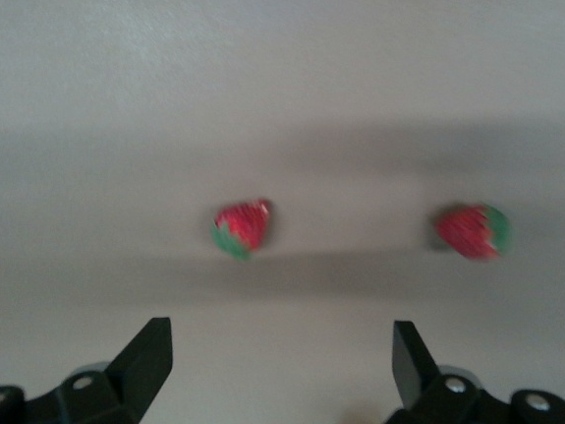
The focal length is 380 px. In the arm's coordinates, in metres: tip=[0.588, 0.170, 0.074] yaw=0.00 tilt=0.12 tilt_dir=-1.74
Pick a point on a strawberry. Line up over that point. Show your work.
Strawberry: pixel (240, 227)
Going straight down, the gripper lands at: (295, 254)
Gap right in the image ~ -0.029 m
Gap up in the image ~ 0.025 m
Image right, in the arm's axes = (cos(yaw), sin(yaw)) = (cos(0.00), sin(0.00)) = (1.000, 0.000)
Image up, in the arm's axes = (-sin(yaw), cos(yaw)) = (0.000, 1.000)
Move = gap right * image right + gap up * image up = -0.029 * (1.000, 0.000) + 0.025 * (0.000, 1.000) = (-0.029, 0.025) m
Target = tip + move = (0.588, 0.170) + (-0.029, 0.025) = (0.559, 0.195) m
Length of the move = sqrt((-0.029)**2 + 0.025**2) = 0.038 m
Lined up before moving (within 0.02 m)? 0.038 >= 0.02, so no
